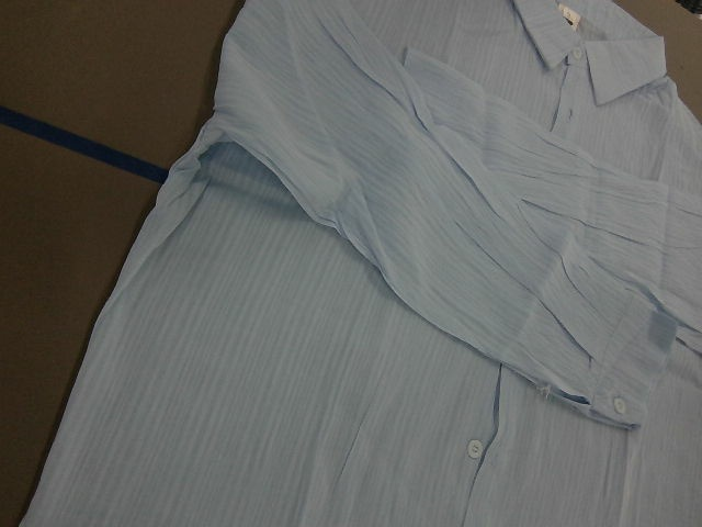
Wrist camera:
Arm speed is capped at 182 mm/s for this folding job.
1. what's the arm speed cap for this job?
182 mm/s
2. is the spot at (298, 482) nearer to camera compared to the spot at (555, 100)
yes
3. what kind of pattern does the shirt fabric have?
fine tonal stripes
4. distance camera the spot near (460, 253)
approximately 15.2 inches
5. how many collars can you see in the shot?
There is one collar.
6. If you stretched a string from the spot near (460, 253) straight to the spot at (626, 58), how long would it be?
approximately 11.4 inches
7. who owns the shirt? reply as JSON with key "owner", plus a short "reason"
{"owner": null, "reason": "can't tell who owns it from a photo"}
